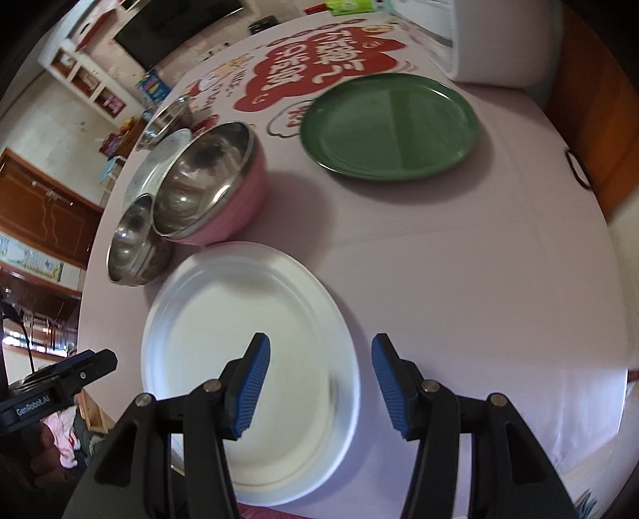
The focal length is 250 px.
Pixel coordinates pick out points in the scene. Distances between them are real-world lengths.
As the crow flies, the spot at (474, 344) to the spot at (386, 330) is 0.062 metres.
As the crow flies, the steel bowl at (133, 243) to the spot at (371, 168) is 0.279 metres.
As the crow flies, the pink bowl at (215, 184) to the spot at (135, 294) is 0.193 metres.
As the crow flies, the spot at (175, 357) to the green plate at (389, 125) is 0.308 metres.
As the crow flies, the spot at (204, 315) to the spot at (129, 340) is 0.166 metres.
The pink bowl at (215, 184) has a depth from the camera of 0.212 metres.
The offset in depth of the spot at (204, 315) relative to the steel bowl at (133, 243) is -0.033 metres.
